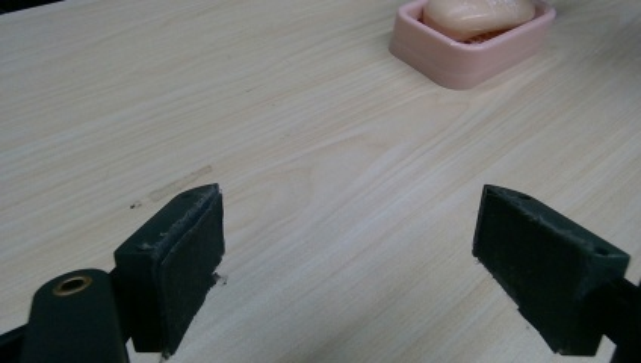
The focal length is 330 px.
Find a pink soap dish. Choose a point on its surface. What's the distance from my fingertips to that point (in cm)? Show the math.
Where the fingertips would meet: pixel (348, 203), depth ≈ 11.4 cm
Pink soap dish: pixel (457, 64), depth ≈ 24.6 cm
Ahead = object depth - fingertip depth = 24.6 - 11.4 = 13.2 cm
Right of the fingertips ≈ 9.3 cm
Down from the fingertips ≈ -9.6 cm
Distance = √(ahead² + right² + down²) = √(13.2² + 9.3² + (-9.6)²) = 18.8 cm
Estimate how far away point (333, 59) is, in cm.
28.2
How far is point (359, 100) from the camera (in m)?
0.249
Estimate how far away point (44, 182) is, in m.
0.200
